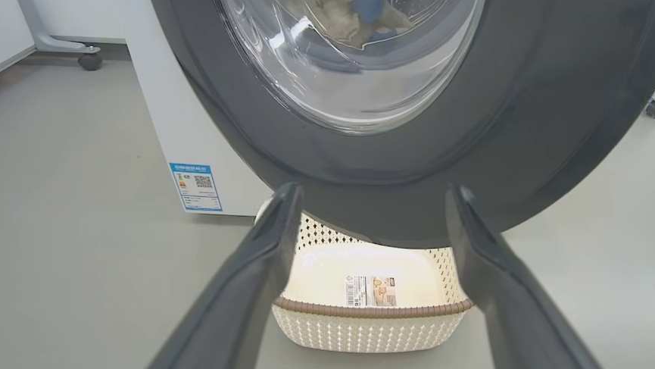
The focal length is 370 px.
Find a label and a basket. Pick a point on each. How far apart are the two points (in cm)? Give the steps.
Label: pixel (371, 289), depth ≈ 56.6 cm
Basket: pixel (331, 326), depth ≈ 40.7 cm
Difference across the image ≈ 5.0 cm
Depth difference = 56.6 − 40.7 = 15.9 cm
Total distance = √(difference across the image² + depth difference²) = √(5.0² + 15.9²) = 16.7 cm
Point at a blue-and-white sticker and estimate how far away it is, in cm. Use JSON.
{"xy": [193, 174], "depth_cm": 59.1}
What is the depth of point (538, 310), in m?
0.06
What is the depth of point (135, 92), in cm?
104.2
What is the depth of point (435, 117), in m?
0.27
